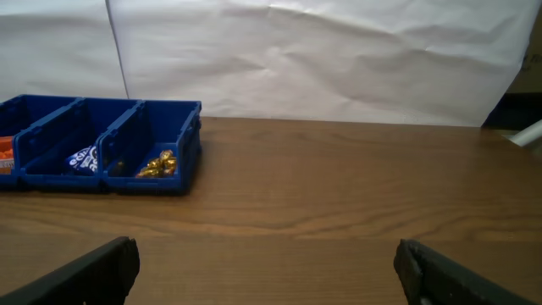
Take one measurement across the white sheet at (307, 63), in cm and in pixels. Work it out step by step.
True span ~ 77.9 cm
Endpoints: (123, 63), (520, 63)
Span in the image = 520 - 123 = 397 px
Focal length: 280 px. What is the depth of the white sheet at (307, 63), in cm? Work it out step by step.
Depth = focal length * true span / span in the image = 280 * 77.9 / 397 = 54.9 cm
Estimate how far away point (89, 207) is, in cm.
35.0
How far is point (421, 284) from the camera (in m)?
0.09
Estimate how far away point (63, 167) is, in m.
0.40
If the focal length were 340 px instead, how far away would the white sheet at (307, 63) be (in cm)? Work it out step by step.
Depth = focal length * true span / span in the image = 340 * 77.9 / 397 = 66.7 cm
